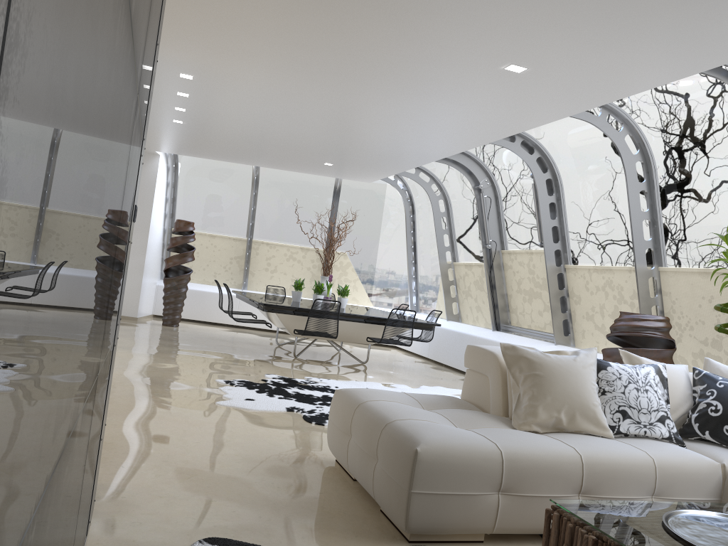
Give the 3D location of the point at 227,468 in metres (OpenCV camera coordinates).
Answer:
(-0.79, 1.13, 3.64)

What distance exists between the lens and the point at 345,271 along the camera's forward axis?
12.5m

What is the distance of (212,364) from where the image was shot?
7.31 meters

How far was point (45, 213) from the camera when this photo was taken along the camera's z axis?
0.57 m

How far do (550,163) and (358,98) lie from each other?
296 cm

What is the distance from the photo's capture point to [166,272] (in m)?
10.8

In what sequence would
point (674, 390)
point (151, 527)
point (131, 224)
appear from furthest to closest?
1. point (674, 390)
2. point (151, 527)
3. point (131, 224)

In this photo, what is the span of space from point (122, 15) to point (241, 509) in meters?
2.57

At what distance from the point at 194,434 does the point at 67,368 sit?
11.5 ft

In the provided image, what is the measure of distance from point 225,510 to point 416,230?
9.62 meters

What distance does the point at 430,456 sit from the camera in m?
2.87

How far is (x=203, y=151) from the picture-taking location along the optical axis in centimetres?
1003

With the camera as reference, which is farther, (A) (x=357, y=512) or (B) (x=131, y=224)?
(A) (x=357, y=512)

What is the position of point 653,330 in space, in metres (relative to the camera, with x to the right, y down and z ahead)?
(2.49, 0.50, 5.43)

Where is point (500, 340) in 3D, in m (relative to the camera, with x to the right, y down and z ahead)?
(1.89, 0.94, 8.69)

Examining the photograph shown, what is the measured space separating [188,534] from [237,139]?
22.3ft

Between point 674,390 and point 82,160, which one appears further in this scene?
point 674,390

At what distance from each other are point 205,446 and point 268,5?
2.90 metres

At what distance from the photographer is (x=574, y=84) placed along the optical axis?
486 centimetres

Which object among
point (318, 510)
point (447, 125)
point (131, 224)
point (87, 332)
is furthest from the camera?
point (447, 125)

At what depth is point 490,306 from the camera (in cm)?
935

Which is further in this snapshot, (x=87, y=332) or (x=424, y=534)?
(x=424, y=534)

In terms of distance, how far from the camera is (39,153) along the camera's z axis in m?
0.51
